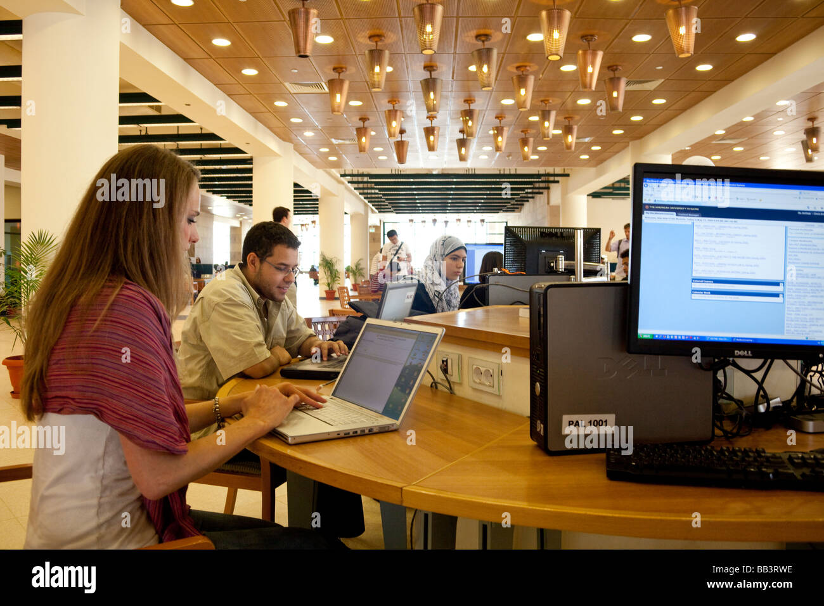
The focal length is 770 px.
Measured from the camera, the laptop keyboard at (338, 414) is 1.78 m away.
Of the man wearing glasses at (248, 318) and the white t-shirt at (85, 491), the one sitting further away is the man wearing glasses.
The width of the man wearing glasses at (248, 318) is 0.45 m.
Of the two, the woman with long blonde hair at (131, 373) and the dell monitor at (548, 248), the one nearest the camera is the woman with long blonde hair.
